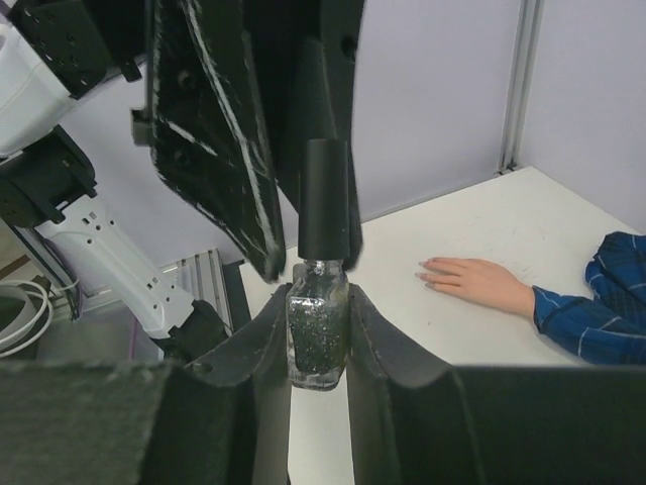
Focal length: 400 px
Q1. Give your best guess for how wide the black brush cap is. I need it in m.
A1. 0.014 meters

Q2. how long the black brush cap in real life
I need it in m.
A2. 0.035 meters end to end.

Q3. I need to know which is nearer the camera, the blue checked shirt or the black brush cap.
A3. The black brush cap is closer.

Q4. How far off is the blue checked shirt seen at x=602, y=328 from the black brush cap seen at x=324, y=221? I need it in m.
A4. Around 0.548 meters.

